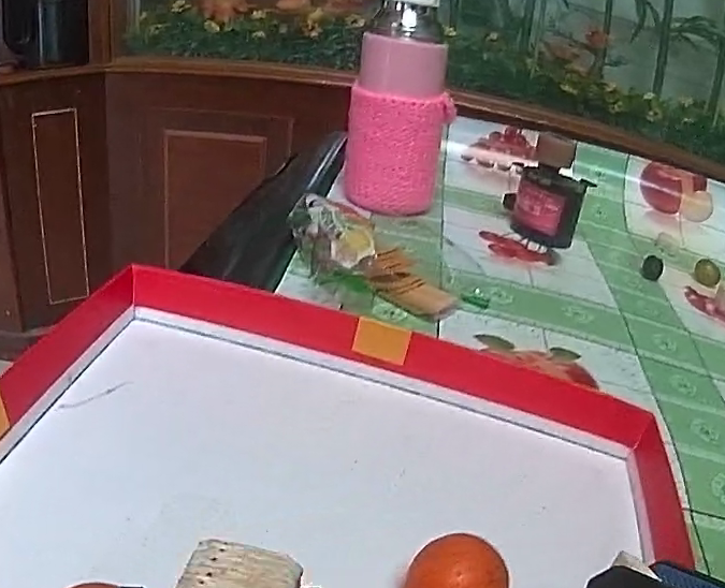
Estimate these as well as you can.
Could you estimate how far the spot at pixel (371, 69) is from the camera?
497 millimetres.
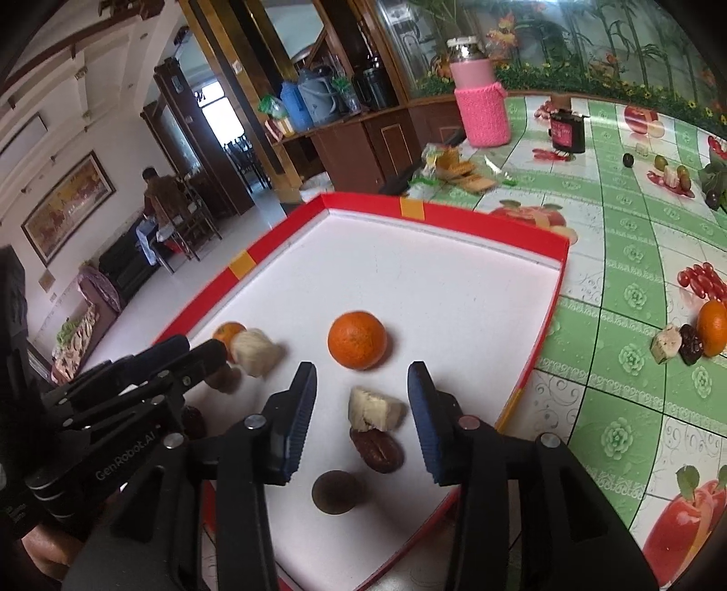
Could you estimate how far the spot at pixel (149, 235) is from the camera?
2604 millimetres.
